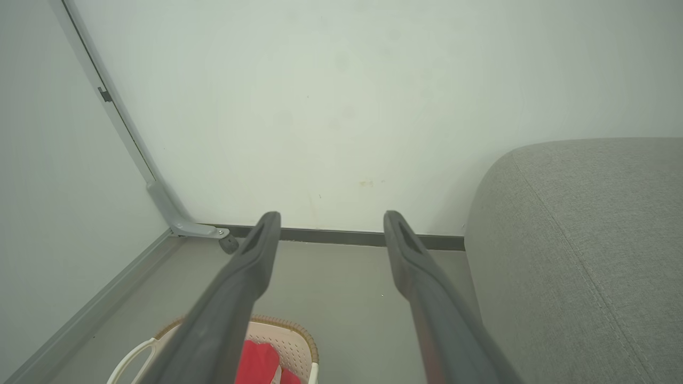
From the camera, how far is the clothing at 256,362? Answer in m.
~0.431 m.

If you stretched a string from the clothing at 256,362 straight to the basket at 291,339, how long would it be? Answer in m.
~0.076 m.

Which of these two is further from the camera: the seat at 576,240, the basket at 291,339?
The basket.

